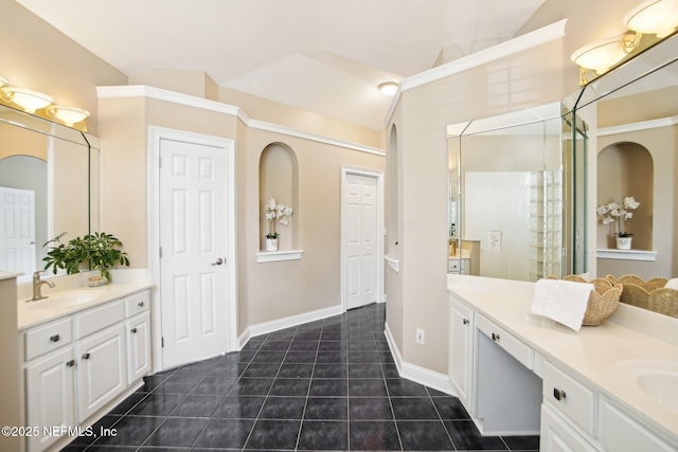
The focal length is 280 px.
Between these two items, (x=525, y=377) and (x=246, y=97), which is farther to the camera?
(x=246, y=97)

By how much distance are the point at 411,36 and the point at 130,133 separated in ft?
8.84

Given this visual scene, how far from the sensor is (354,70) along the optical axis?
341 centimetres

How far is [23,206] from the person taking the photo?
190 centimetres

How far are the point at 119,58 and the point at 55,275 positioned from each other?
1972 mm

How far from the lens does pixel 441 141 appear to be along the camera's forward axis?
2.24 metres

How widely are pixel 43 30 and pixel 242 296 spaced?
8.95 feet

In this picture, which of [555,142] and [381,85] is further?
[381,85]

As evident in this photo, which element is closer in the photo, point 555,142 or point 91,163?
point 555,142

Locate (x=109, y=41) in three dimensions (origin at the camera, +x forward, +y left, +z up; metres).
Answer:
(2.37, 1.97, 1.58)

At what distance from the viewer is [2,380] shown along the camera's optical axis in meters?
1.32

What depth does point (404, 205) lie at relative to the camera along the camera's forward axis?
2383mm

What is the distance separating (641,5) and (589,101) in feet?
1.42

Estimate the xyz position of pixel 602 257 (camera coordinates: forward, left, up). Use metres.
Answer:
(1.48, -1.41, -0.17)

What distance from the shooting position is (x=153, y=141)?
2.50 meters

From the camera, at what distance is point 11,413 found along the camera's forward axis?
1.36 m

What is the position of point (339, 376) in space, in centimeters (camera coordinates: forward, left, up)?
(245, 0, -133)

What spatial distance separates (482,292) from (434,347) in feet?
2.05

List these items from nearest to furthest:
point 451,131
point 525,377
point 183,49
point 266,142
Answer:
point 525,377 → point 451,131 → point 183,49 → point 266,142

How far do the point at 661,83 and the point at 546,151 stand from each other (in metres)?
0.71

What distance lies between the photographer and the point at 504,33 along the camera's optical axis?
2.39m

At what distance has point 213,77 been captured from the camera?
121 inches

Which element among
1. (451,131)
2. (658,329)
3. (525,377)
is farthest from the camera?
(451,131)
